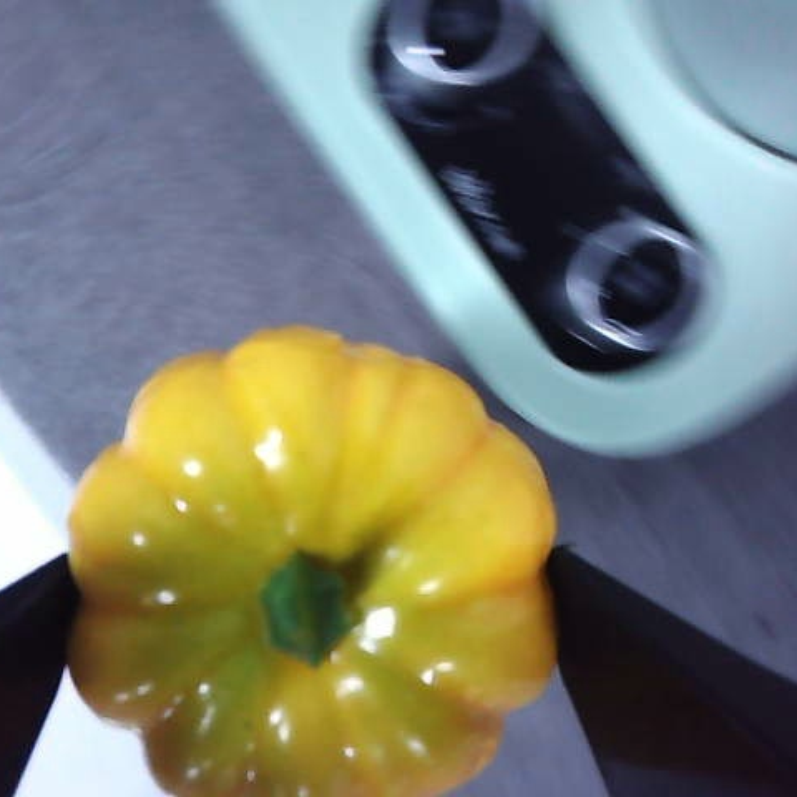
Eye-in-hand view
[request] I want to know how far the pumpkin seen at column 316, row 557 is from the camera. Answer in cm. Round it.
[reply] around 10cm
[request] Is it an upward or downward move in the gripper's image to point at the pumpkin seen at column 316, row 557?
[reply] up
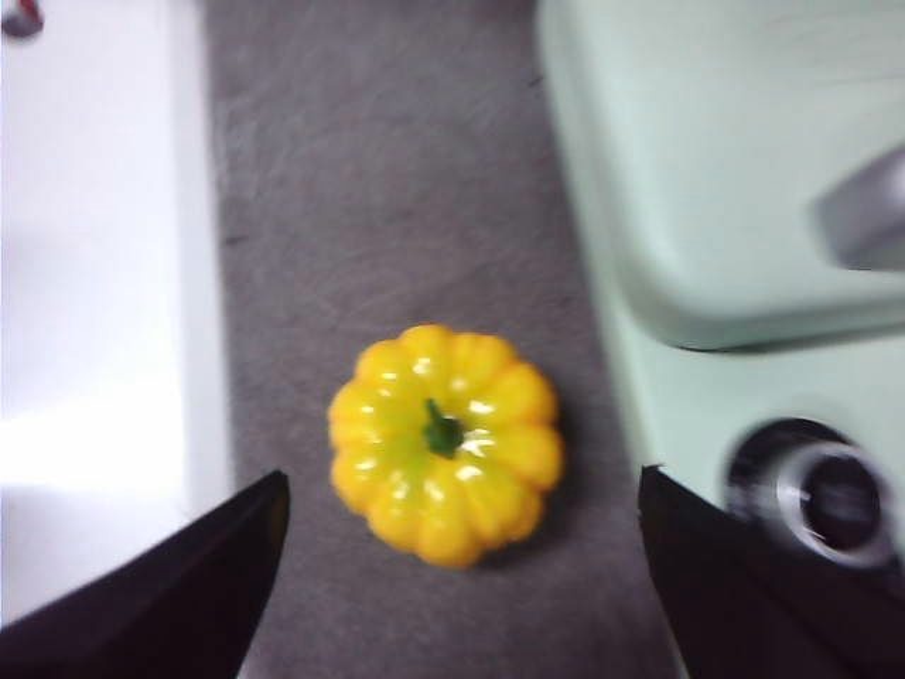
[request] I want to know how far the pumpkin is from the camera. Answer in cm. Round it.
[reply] around 20cm
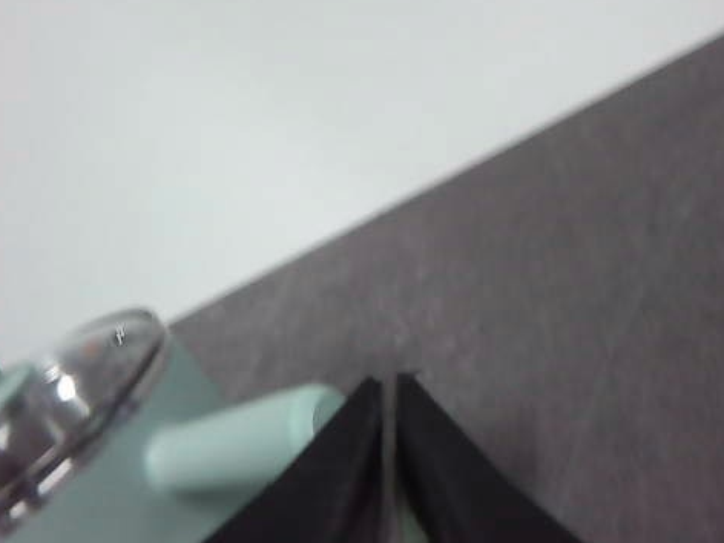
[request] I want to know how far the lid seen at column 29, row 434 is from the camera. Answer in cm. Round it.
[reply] around 29cm
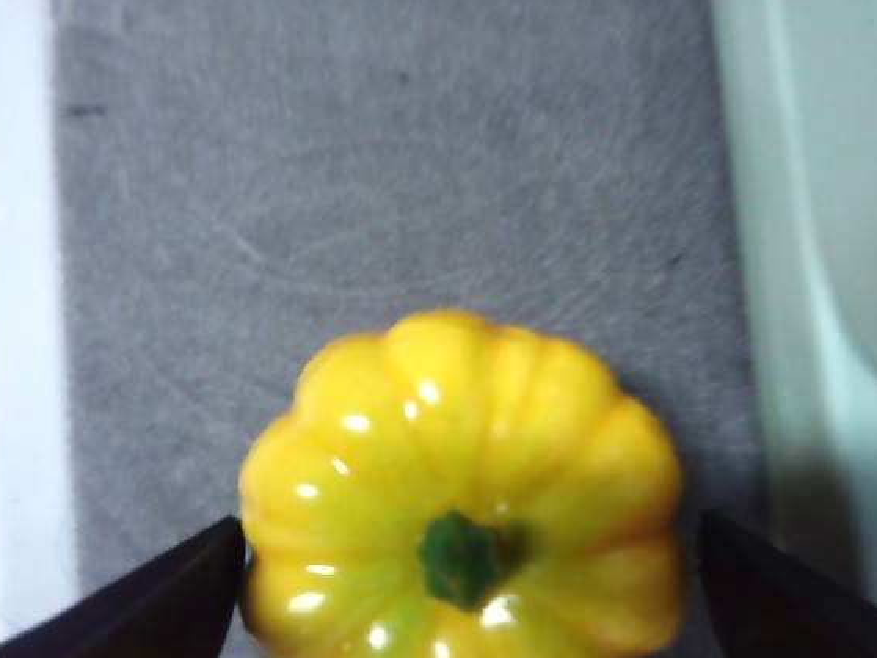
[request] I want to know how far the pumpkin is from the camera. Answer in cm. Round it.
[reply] around 9cm
